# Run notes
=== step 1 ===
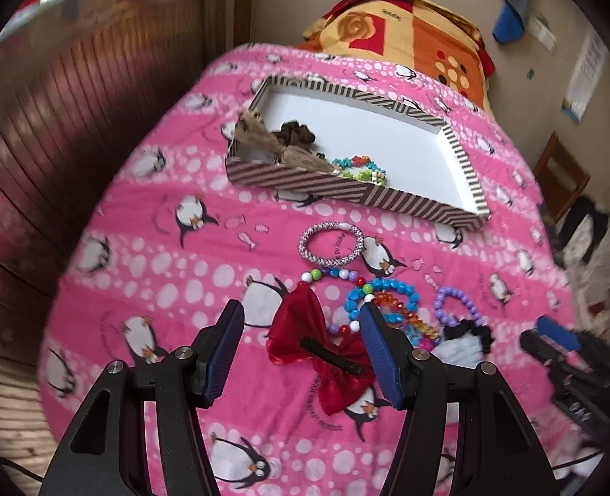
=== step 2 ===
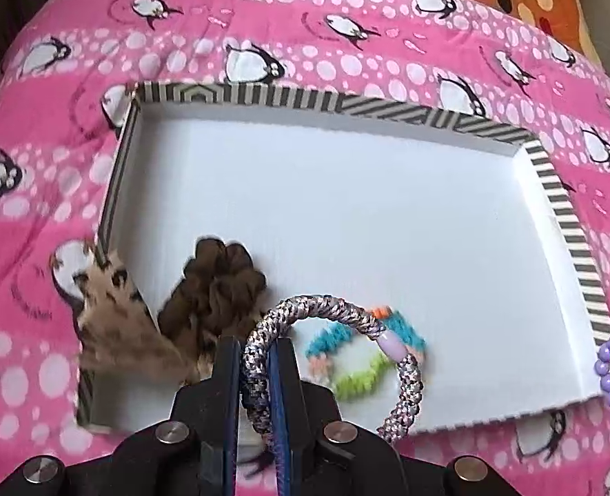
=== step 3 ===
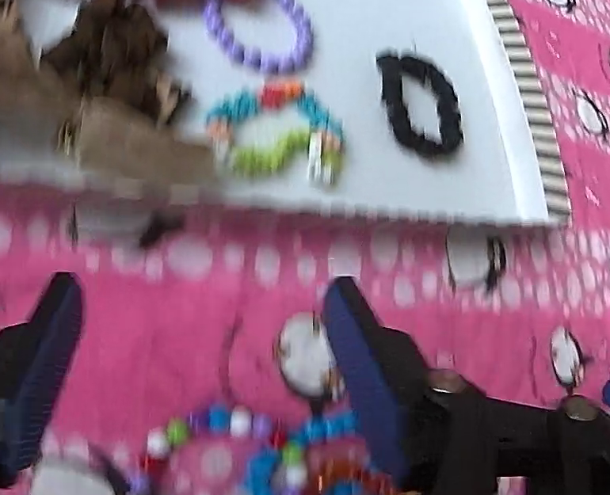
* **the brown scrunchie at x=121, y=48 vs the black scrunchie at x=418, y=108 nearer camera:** brown scrunchie
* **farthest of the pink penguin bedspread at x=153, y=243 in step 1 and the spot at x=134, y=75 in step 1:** spot at x=134, y=75 in step 1
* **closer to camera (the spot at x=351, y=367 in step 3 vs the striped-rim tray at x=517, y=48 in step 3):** spot at x=351, y=367 in step 3
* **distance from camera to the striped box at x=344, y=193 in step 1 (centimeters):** 25
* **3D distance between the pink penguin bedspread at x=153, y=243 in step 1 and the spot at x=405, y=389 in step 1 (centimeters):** 24
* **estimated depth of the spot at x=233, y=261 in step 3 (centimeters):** 21
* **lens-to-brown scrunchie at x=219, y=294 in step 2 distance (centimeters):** 21
